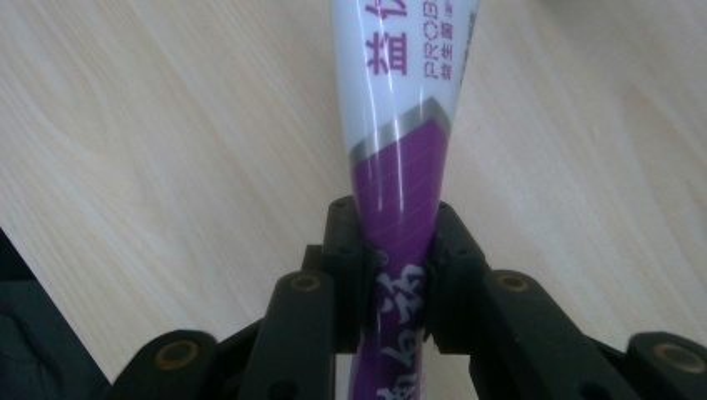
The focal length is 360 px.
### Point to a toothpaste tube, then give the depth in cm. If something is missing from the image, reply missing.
(404, 125), 7.6 centimeters

